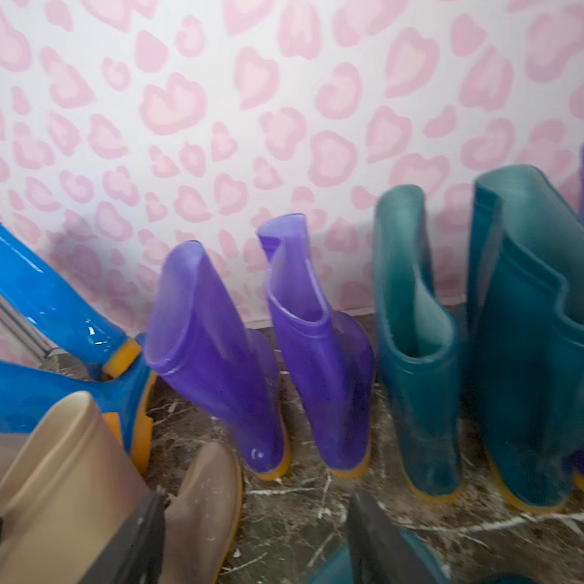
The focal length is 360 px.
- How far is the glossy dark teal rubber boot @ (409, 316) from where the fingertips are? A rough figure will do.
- 17 cm.
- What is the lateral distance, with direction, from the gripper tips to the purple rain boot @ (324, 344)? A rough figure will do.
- Right: 5 cm.
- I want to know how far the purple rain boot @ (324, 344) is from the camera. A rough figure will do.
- 25 cm.
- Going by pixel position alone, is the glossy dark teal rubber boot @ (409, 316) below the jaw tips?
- No.
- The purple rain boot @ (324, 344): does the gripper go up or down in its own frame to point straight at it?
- Down.
